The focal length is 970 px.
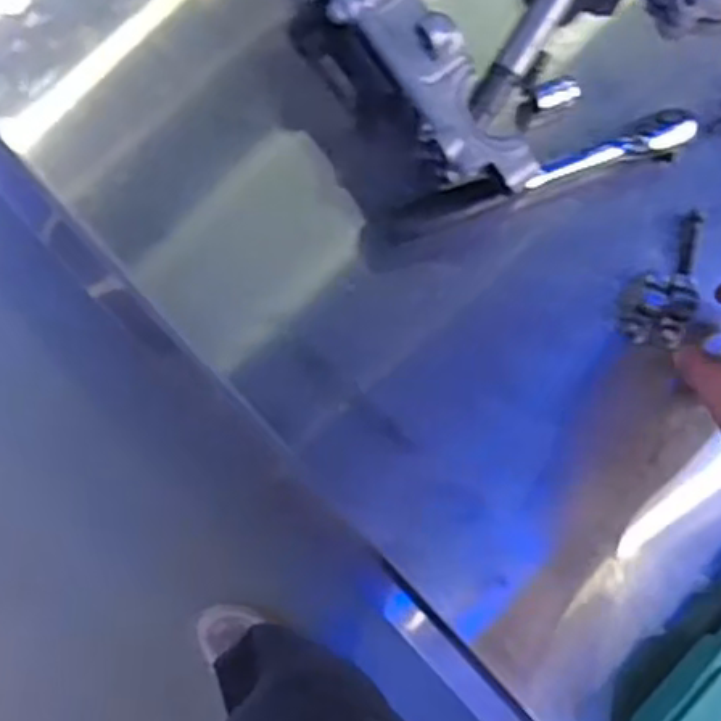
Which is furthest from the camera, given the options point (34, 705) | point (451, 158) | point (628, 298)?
point (34, 705)

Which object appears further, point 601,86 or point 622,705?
point 601,86

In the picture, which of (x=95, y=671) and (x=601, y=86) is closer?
(x=601, y=86)

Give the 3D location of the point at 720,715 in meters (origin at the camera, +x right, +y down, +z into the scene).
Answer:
(0.197, 0.194, 0.510)

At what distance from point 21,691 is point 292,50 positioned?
1.129m

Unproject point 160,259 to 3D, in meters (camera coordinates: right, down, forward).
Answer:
(-0.112, -0.055, 0.556)

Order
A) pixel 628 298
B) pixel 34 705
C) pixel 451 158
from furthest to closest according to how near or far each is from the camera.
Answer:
1. pixel 34 705
2. pixel 628 298
3. pixel 451 158

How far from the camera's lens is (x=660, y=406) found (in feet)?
1.905

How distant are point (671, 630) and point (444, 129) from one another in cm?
31.8

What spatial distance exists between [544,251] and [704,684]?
0.267m

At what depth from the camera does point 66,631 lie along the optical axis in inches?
55.97

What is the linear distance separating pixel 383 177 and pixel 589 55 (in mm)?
154

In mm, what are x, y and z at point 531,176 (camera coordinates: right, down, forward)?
(96, -101, 556)

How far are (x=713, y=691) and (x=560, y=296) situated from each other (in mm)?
243

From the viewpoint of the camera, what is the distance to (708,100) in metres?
0.614

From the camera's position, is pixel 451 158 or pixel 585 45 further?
pixel 585 45

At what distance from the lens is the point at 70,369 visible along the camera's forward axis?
4.825 ft

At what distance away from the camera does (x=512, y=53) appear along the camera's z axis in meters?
0.588

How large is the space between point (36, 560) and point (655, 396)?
44.20 inches

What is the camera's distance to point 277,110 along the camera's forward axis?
0.588 meters

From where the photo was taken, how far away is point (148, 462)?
4.836 ft

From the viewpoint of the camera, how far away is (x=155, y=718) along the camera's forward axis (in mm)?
1382

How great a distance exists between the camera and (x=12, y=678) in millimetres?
1388
